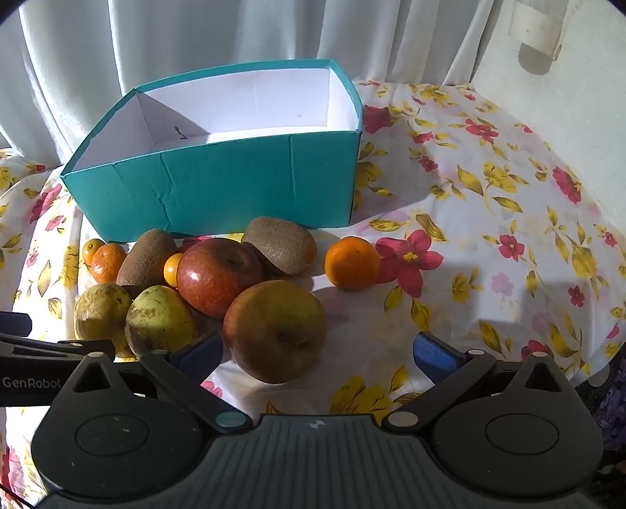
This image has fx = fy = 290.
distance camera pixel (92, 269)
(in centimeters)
approximately 22.1 cm
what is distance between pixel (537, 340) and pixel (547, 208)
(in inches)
approximately 8.6 in
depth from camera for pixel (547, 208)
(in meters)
approximately 0.317 m
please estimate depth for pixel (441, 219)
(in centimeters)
approximately 29.3 cm
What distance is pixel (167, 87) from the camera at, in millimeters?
approximately 302 mm
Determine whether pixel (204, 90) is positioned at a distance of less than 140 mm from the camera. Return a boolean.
false
